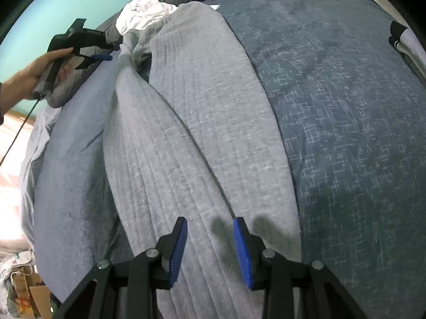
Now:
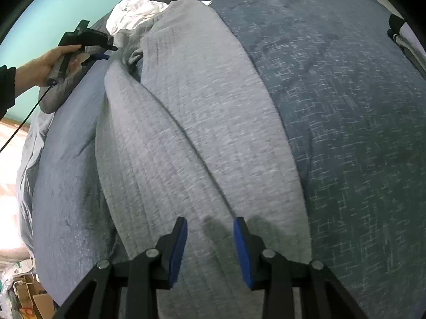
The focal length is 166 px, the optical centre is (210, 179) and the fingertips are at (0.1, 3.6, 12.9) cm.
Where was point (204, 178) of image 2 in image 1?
[204, 172]
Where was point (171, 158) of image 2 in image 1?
[175, 153]
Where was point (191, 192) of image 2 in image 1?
[192, 184]
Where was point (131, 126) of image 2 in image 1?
[139, 123]
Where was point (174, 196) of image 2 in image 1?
[175, 188]
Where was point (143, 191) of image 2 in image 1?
[147, 183]
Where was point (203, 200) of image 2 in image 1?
[202, 191]
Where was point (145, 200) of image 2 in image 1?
[149, 191]
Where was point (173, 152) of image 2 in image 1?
[177, 147]
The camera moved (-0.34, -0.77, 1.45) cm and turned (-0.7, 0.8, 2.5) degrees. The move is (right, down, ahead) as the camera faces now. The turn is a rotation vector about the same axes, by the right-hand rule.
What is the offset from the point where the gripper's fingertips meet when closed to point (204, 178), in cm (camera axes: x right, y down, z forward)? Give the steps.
Match in image 1: (204, 172)
Lens distortion: small
Without the rotation = (204, 172) rotated by (0.7, -0.8, -2.5) degrees = (201, 170)
Parallax in y = 170 − 178 = -8 px, too small to triangulate
Depth by eye ≈ 15.3 cm
Right of the camera = (x − centre x) × depth / focal length = (204 − 210) × 15.3 / 166 = -0.6 cm
Down from the camera = (y − centre y) × depth / focal length = (178 − 179) × 15.3 / 166 = -0.1 cm
Offset = (right, down, depth) − fingertips = (-0.6, -0.1, 15.3) − (0.1, 3.6, 12.9) = (-0.7, -3.7, 2.4) cm
Between the fingers? no
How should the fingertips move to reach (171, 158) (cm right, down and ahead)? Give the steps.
Match in image 1: (175, 153)
Lens distortion: small
Without the rotation = (175, 153) rotated by (0.7, -0.8, -2.5) degrees = (171, 152)
Parallax in y = 152 − 158 = -6 px, too small to triangulate
Depth by eye ≈ 16.5 cm
Right of the camera = (x − centre x) × depth / focal length = (171 − 210) × 16.5 / 166 = -3.9 cm
Down from the camera = (y − centre y) × depth / focal length = (158 − 179) × 16.5 / 166 = -2.1 cm
Offset = (right, down, depth) − fingertips = (-3.9, -2.1, 16.5) − (0.1, 3.6, 12.9) = (-4.0, -5.7, 3.6) cm
Between the fingers? no
